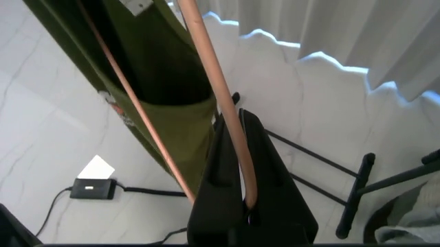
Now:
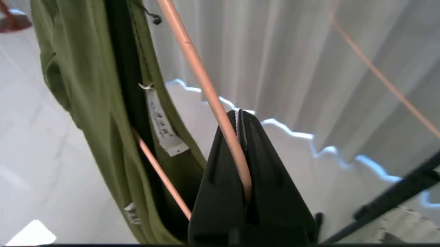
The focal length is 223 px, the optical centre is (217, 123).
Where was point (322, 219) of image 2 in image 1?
[374, 159]
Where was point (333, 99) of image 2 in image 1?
[405, 22]
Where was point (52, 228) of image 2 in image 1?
[111, 163]
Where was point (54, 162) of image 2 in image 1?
[102, 106]
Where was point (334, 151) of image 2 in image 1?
[394, 87]
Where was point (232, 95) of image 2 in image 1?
[274, 28]
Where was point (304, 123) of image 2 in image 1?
[359, 57]
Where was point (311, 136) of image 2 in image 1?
[367, 71]
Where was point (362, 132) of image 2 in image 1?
[439, 63]
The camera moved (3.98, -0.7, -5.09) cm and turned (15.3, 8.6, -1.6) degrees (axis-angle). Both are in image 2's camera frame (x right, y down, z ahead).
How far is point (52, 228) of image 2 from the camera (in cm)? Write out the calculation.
Same point in image 1: (111, 163)
Lens distortion: small
With the camera's turn undone = (111, 163) rotated by (-15.3, -8.6, 1.6) degrees = (51, 232)
Disparity in y = 232 - 228 = 4 px, too small to triangulate
Depth by eye ≈ 100.5 cm
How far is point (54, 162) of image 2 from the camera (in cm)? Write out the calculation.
Same point in image 1: (102, 106)
Lens distortion: small
With the camera's turn undone = (102, 106) rotated by (-15.3, -8.6, 1.6) degrees = (53, 163)
Disparity in x = 53 - 54 = -1 px, too small to triangulate
Depth by eye ≈ 123.6 cm
